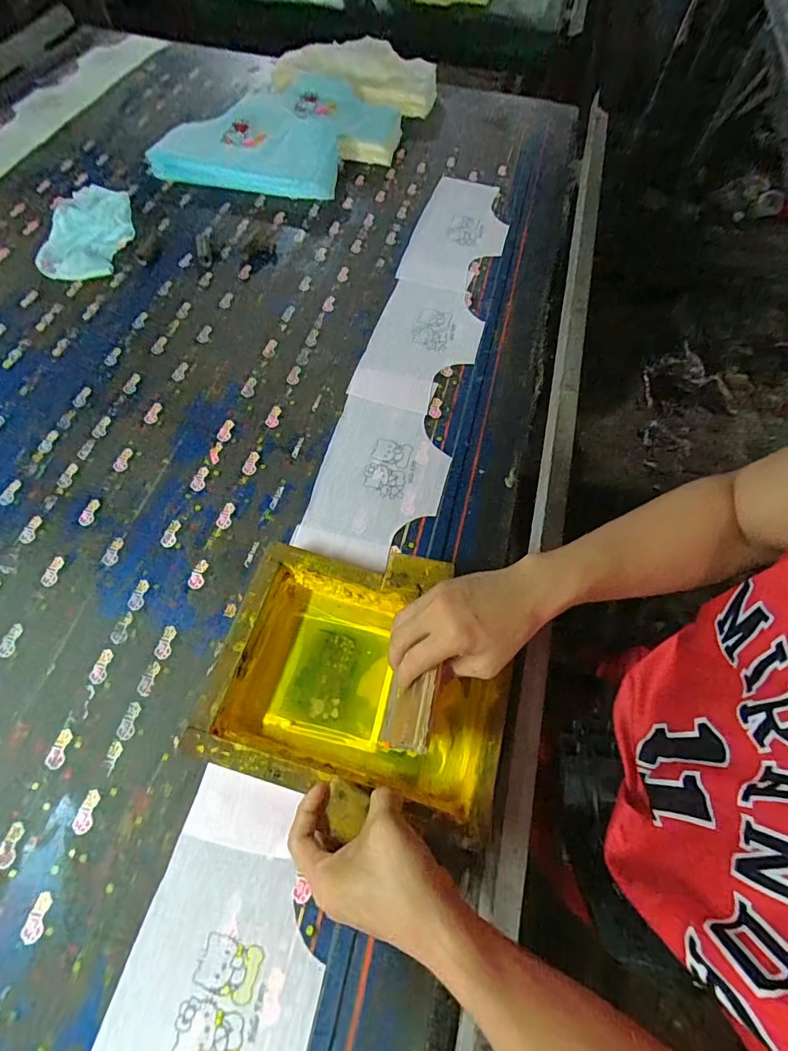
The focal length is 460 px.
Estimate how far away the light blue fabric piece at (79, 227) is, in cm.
74.8
